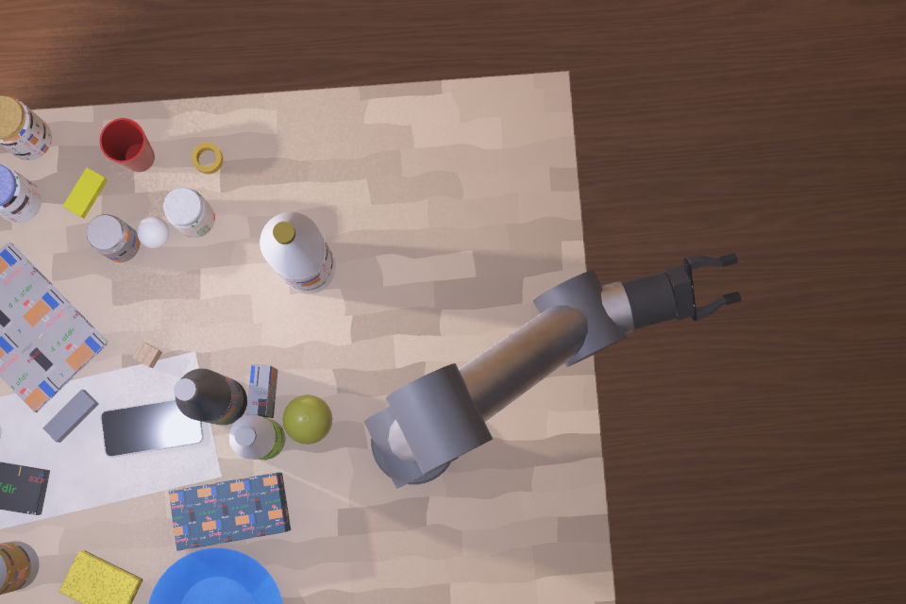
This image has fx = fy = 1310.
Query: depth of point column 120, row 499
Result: The distance from the camera to point column 120, row 499 is 2.06 metres.
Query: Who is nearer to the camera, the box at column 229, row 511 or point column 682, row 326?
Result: For the box at column 229, row 511 versus point column 682, row 326, closer to the camera is the box at column 229, row 511.
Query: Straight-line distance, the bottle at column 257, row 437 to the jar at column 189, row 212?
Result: Taking depth into account, the bottle at column 257, row 437 and the jar at column 189, row 212 are 0.37 metres apart.
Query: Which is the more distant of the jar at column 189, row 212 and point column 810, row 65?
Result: Checking the jar at column 189, row 212 against point column 810, row 65, the farther from the camera turns out to be point column 810, row 65.
